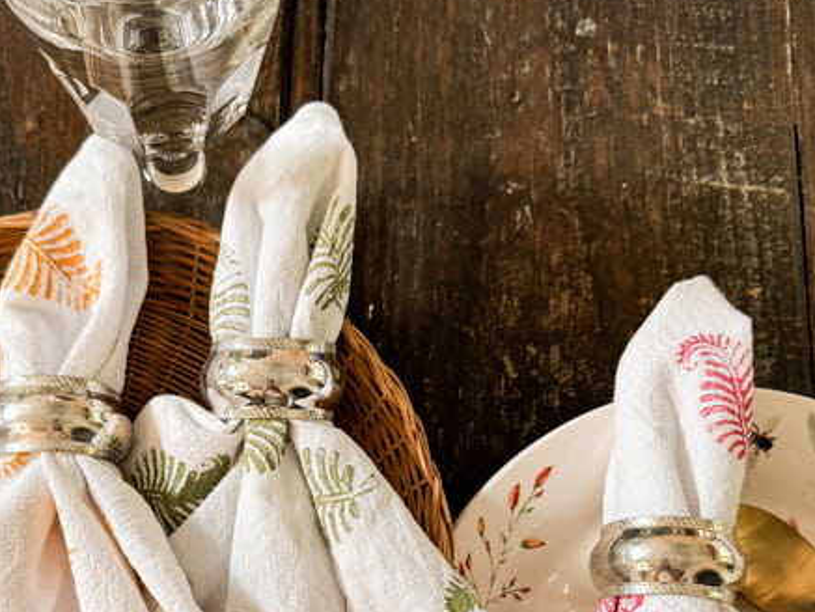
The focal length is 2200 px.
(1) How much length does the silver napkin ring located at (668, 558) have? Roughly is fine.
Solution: 4 centimetres.
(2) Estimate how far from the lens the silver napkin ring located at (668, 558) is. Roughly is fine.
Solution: 63 centimetres.
